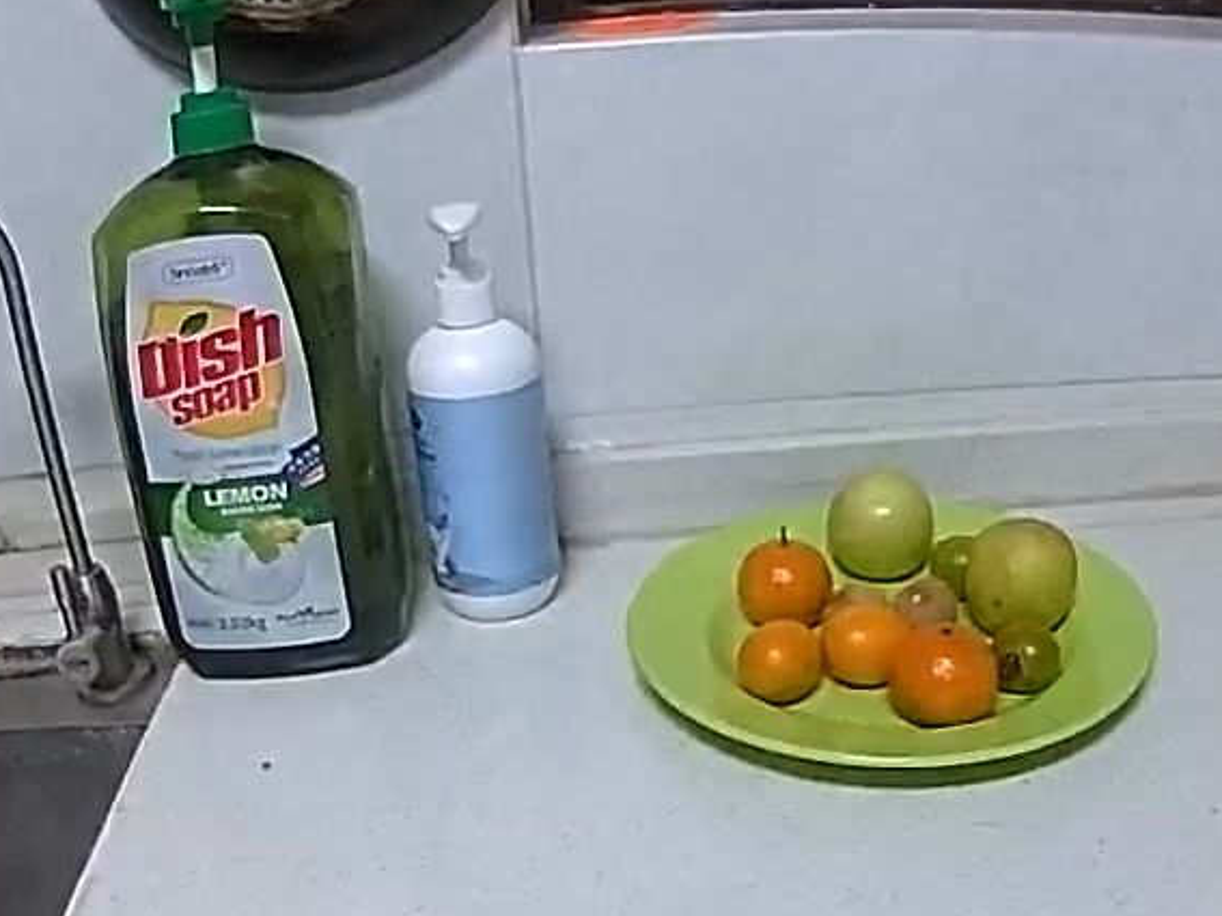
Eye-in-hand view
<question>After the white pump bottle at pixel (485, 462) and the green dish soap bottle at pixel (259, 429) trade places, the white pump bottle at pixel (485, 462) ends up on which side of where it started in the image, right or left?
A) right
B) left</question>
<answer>B)</answer>
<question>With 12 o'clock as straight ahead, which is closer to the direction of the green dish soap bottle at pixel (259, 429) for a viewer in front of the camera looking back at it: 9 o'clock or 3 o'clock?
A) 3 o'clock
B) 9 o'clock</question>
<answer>A)</answer>
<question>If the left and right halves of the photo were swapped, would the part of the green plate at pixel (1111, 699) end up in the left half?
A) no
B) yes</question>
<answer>B)</answer>
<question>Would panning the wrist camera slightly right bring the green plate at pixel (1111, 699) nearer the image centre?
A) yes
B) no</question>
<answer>A)</answer>
